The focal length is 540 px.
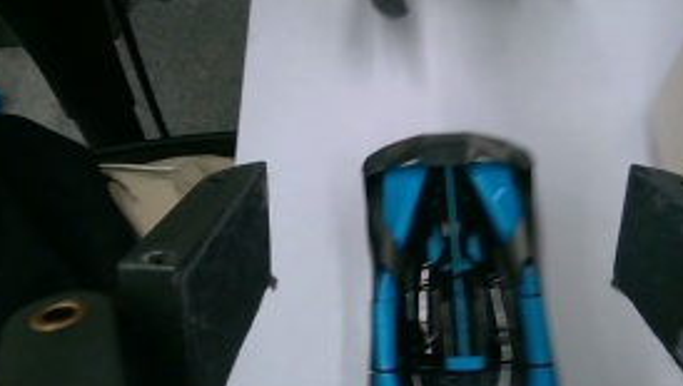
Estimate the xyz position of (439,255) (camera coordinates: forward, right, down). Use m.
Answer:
(0.201, 0.037, 0.023)

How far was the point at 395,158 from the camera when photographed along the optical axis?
0.709 feet

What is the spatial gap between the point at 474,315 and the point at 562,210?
0.074 m

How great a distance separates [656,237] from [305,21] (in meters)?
0.248

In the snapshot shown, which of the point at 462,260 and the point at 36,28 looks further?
the point at 36,28

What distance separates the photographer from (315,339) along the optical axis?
0.223 metres

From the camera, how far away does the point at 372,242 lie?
20.9 centimetres

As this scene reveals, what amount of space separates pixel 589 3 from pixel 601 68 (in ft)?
0.150

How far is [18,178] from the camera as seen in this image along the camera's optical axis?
33.9cm

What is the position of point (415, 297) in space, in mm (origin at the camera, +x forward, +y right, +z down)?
(196, 27, 37)

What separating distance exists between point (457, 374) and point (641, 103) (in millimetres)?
163

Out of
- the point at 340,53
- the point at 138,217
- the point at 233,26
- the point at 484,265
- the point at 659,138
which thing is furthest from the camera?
the point at 233,26

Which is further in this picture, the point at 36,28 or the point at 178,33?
the point at 178,33

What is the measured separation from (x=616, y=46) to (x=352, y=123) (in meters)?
0.144

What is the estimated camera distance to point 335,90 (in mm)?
275

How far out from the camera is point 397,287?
0.654ft

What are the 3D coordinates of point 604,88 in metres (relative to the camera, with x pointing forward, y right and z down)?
(0.256, 0.131, -0.052)

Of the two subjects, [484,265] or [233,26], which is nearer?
[484,265]

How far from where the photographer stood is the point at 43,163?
35.2 cm

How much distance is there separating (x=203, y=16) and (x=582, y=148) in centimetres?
116.3

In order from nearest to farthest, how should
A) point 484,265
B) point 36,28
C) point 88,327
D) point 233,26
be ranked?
point 88,327 → point 484,265 → point 36,28 → point 233,26

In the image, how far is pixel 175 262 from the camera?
68 mm

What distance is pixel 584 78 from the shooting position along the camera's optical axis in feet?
0.852
